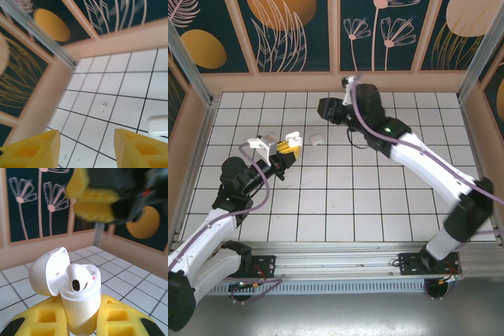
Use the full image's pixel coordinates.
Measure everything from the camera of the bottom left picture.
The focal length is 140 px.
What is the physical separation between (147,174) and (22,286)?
490 millimetres

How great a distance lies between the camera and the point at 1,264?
0.548m

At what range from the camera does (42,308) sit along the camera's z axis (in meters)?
0.070

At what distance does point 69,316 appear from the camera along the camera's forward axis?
7.0cm

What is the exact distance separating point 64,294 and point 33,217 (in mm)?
571

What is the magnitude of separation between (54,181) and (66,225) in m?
0.227

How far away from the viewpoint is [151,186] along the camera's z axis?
0.151m

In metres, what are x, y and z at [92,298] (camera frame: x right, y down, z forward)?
(0.004, 0.023, 0.068)

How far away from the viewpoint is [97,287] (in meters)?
0.073

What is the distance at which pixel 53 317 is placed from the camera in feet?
0.227

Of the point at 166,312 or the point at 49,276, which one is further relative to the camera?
the point at 166,312

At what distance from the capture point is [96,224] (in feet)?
3.049

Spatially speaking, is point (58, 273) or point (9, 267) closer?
point (58, 273)

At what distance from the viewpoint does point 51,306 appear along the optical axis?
7.1 centimetres

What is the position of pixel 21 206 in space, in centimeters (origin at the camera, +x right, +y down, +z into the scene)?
(-24.2, -17.5, 52.3)

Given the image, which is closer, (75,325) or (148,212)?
(75,325)

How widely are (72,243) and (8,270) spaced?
1.282ft
